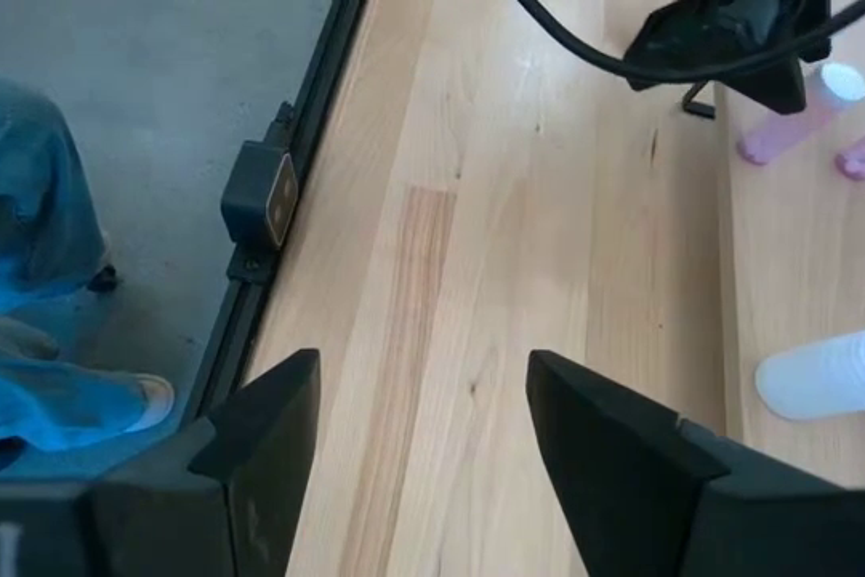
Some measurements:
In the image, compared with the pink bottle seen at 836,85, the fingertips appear lower.
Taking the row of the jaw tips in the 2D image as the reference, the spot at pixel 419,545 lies below it.
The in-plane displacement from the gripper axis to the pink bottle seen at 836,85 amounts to 231 mm right and 61 mm up.
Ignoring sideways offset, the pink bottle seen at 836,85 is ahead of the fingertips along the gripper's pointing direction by 198 mm.
